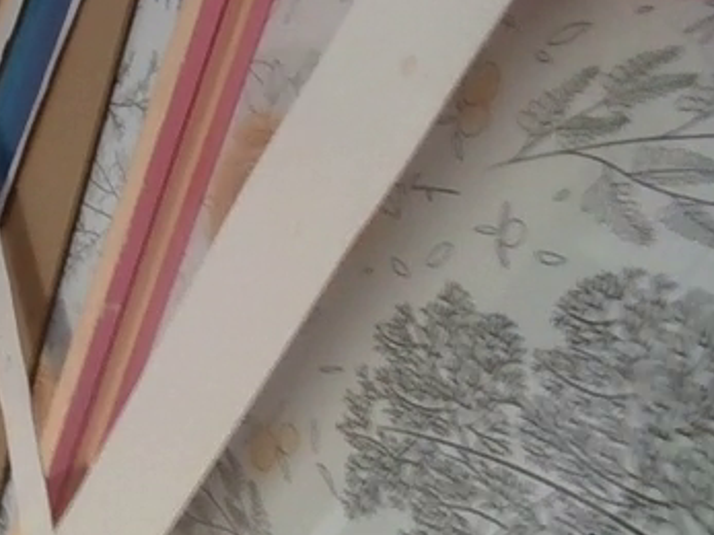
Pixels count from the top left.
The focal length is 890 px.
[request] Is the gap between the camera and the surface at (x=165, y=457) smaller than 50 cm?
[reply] Yes.
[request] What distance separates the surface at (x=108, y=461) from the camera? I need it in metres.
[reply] 0.267
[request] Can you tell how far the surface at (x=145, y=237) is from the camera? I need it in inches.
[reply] 11.4
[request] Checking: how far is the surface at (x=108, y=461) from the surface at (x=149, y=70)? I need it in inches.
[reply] 6.2
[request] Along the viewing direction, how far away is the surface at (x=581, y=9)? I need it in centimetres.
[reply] 18.5
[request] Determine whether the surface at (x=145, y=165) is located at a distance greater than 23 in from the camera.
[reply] No.
